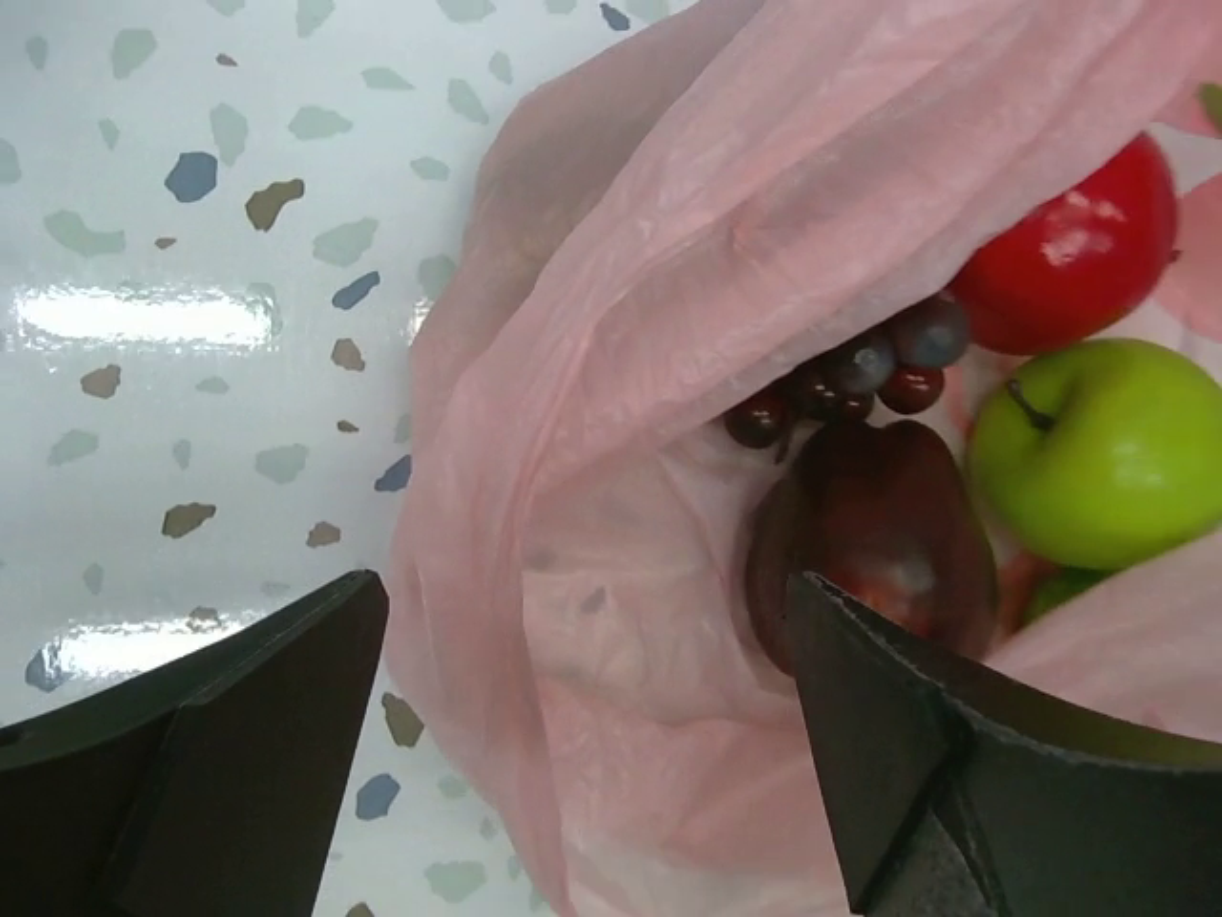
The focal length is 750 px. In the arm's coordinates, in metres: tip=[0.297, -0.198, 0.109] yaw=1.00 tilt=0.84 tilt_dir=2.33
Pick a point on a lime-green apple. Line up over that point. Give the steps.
Lime-green apple: at (1096, 444)
Where the gripper would land: (515, 528)
Offset right in the image ≈ 0.173 m
Offset up in the image ≈ 0.029 m
Image right, in the arm's axes = (cos(yaw), sin(yaw)) = (cos(1.00), sin(1.00)) = (0.540, 0.841)
Image up, in the arm's axes = (-sin(yaw), cos(yaw)) = (-0.841, 0.540)
Move = offset right * image right + offset up * image up = 0.173 * (0.540, 0.841) + 0.029 * (-0.841, 0.540) = (0.069, 0.161) m
New position = tip + move = (0.297, -0.198) + (0.069, 0.161) = (0.366, -0.037) m
Distance to move = sqrt(0.069^2 + 0.161^2) = 0.175 m
Lined up before the move (within 0.02 m)? 0.175 >= 0.02, so no
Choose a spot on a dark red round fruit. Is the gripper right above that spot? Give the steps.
Dark red round fruit: at (913, 390)
Where the gripper would land: (515, 528)
Offset right in the image ≈ 0.112 m
Offset up in the image ≈ 0.044 m
Image right, in the arm's axes = (cos(yaw), sin(yaw)) = (cos(1.00), sin(1.00)) = (0.540, 0.841)
Image up, in the arm's axes = (-sin(yaw), cos(yaw)) = (-0.841, 0.540)
Move = offset right * image right + offset up * image up = 0.112 * (0.540, 0.841) + 0.044 * (-0.841, 0.540) = (0.023, 0.118) m
New position = tip + move = (0.297, -0.198) + (0.023, 0.118) = (0.320, -0.080) m
Distance to move = sqrt(0.023^2 + 0.118^2) = 0.120 m
Lined up (within 0.02 m)? 0.120 >= 0.02, so no
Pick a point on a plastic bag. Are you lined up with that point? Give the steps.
Plastic bag: at (766, 172)
Where the gripper would land: (515, 528)
Offset right in the image ≈ 0.038 m
Offset up in the image ≈ 0.085 m
Image right, in the arm's axes = (cos(yaw), sin(yaw)) = (cos(1.00), sin(1.00)) = (0.540, 0.841)
Image up, in the arm's axes = (-sin(yaw), cos(yaw)) = (-0.841, 0.540)
Move = offset right * image right + offset up * image up = 0.038 * (0.540, 0.841) + 0.085 * (-0.841, 0.540) = (-0.051, 0.078) m
New position = tip + move = (0.297, -0.198) + (-0.051, 0.078) = (0.246, -0.120) m
Distance to move = sqrt((-0.051)^2 + 0.078^2) = 0.093 m
Lined up (within 0.02 m)? 0.093 >= 0.02, so no
